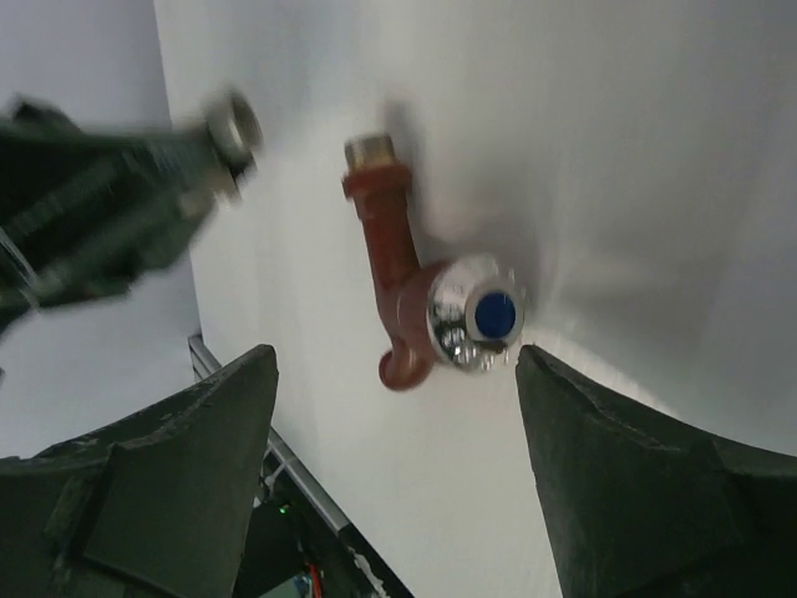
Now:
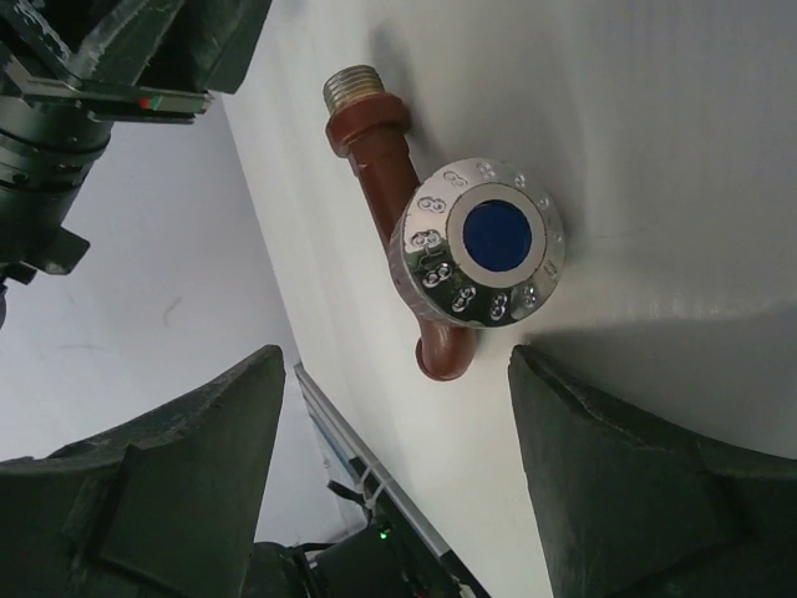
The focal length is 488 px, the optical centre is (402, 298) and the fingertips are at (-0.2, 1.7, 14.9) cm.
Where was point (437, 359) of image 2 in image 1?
[399, 375]
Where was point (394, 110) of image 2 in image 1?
[403, 178]
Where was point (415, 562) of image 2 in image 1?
[312, 534]
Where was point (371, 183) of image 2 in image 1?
[376, 233]
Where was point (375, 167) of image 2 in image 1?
[381, 219]
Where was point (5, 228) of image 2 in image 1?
out of view
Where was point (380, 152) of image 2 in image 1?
[387, 208]
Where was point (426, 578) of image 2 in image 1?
[320, 549]
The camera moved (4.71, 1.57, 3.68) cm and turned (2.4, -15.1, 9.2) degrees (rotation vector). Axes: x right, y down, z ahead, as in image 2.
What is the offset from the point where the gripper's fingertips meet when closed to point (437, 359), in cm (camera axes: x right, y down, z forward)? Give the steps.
Match in image 1: (399, 375)
Lens distortion: small
Corrected for the turn = (399, 375) rotated by (-2.4, 15.1, -9.2) degrees = (545, 388)
Shift in x = 545 - 437 = 108 px
Pixels from centre = 545 - 402 = 143 px
Depth = (focal length × move right - pixels from centre × move ahead) / shift = (488 × 4.71 - 143 × 3.68) / 108 = (2298.48 - 526.24) / 108 = 1772.24 / 108 = 16.4 cm
Right of the camera = (x - centre x) × depth / focal length = (437 - 402) × 16.4 / 488 = 1.2 cm
Down from the camera = (y - centre y) × depth / focal length = (359 - 298) × 16.4 / 488 = 2.0 cm
Offset = (right, down, depth) - fingertips = (1.2, 2.0, 16.4) - (-0.2, 1.7, 14.9) = (1.4, 0.3, 1.5) cm
Would the fingertips close on that exact spot? maybe
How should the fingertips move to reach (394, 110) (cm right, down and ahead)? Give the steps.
Match in image 1: (403, 178)
Lens distortion: small
Corrected for the turn = (403, 178) rotated by (-2.4, 15.1, -9.2) degrees = (515, 187)
Shift in x = 515 - 394 = 121 px
Pixels from centre = 515 - 402 = 113 px
Depth = (focal length × move right - pixels from centre × move ahead) / shift = (488 × 4.71 - 113 × 3.68) / 121 = (2298.48 - 415.84) / 121 = 1882.64 / 121 = 15.6 cm
Right of the camera = (x - centre x) × depth / focal length = (394 - 402) × 15.6 / 488 = -0.3 cm
Down from the camera = (y - centre y) × depth / focal length = (110 - 298) × 15.6 / 488 = -6.0 cm
Offset = (right, down, depth) - fingertips = (-0.3, -6.0, 15.6) - (-0.2, 1.7, 14.9) = (-0.1, -7.7, 0.7) cm
Would the fingertips close on that exact spot? no
